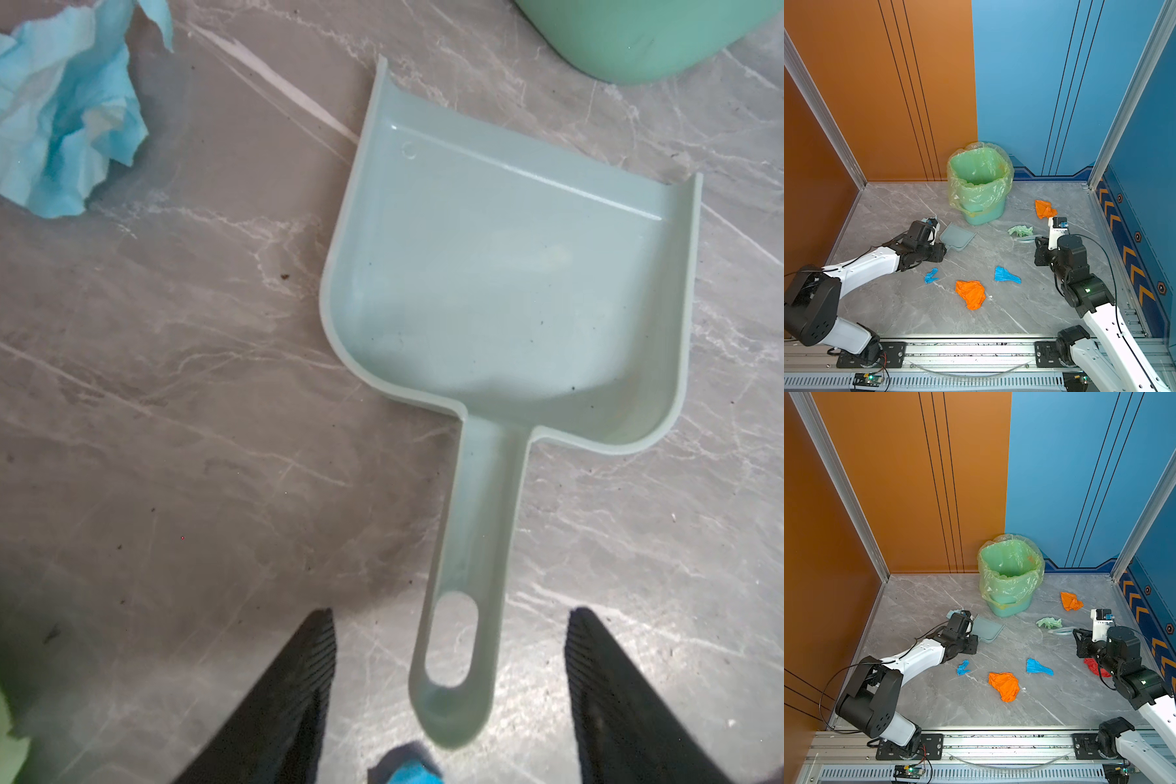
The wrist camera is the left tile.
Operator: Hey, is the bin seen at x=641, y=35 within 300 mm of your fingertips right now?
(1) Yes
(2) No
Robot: 1
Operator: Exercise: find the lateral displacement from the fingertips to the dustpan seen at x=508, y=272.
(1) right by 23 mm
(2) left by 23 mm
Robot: 1
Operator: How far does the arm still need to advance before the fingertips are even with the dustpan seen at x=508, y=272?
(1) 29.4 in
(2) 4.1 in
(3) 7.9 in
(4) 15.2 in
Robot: 2
